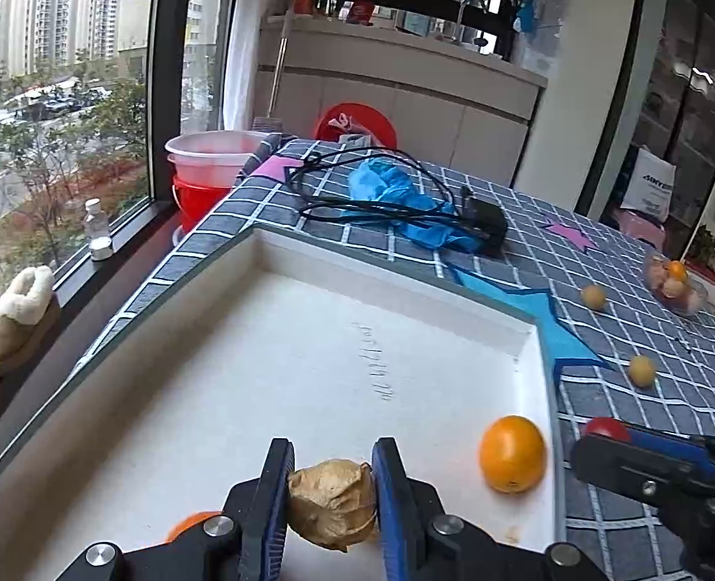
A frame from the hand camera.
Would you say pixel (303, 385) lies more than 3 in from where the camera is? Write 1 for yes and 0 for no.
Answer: 1
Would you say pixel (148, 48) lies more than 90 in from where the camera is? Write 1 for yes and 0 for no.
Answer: 0
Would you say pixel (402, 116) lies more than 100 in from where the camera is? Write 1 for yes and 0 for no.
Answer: 0
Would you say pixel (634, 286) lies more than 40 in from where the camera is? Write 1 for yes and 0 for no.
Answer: 0
